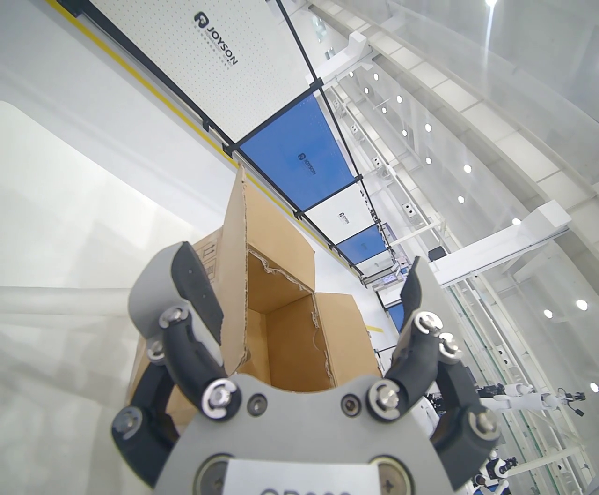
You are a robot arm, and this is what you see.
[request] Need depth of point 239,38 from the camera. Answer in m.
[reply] Around 1.62 metres.
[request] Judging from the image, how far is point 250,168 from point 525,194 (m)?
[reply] Around 7.55 metres.
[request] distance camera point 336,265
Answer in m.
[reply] Around 4.32 metres.
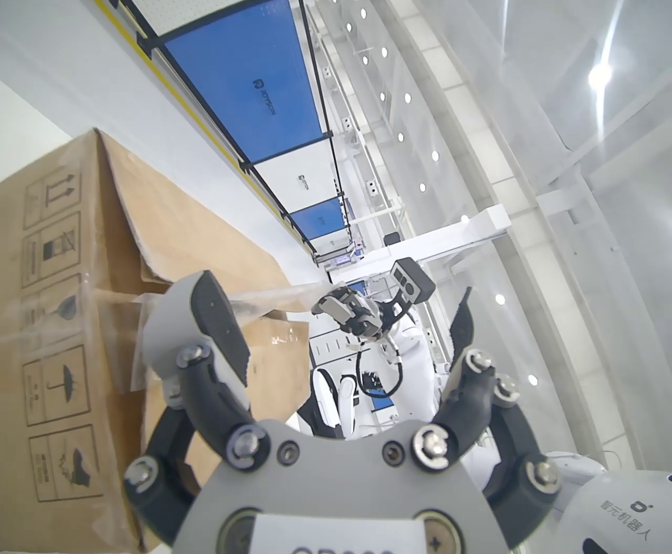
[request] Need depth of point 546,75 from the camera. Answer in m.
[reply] Around 4.95 metres.
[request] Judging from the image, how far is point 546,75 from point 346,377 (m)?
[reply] Around 7.39 metres.
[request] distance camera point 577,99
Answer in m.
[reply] Around 4.60 metres.
